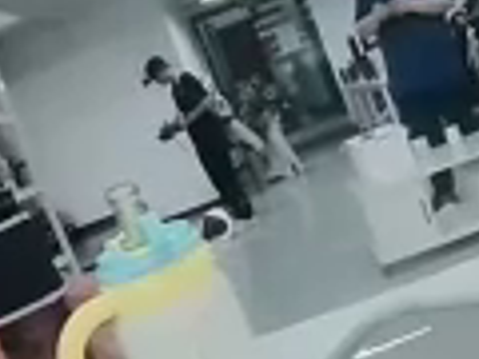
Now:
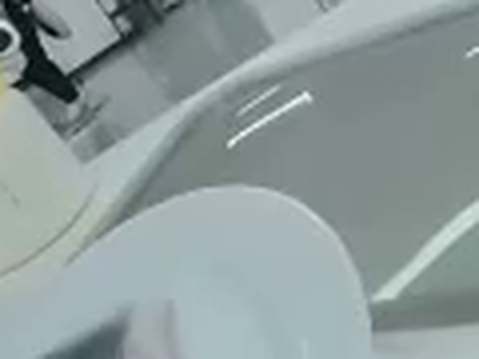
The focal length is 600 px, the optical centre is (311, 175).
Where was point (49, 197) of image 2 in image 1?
out of view
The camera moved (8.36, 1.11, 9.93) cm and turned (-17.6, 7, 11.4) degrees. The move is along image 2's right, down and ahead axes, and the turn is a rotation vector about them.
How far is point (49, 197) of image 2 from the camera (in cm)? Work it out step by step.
In image 1: out of view, so can't triangulate
Estimated depth ~ 43.8 cm
